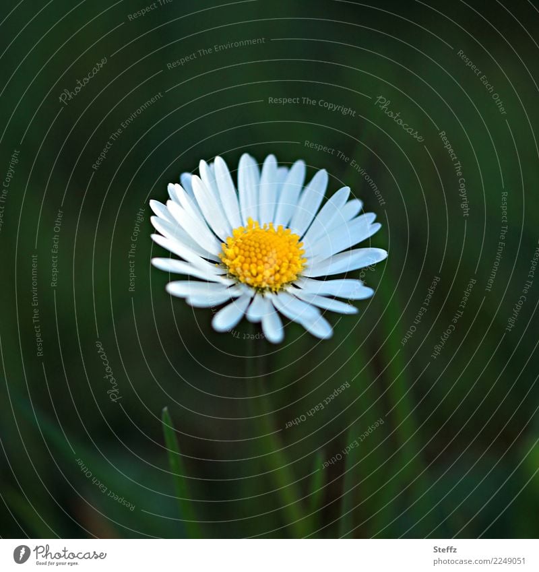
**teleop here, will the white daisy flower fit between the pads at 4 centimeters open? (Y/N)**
Y.

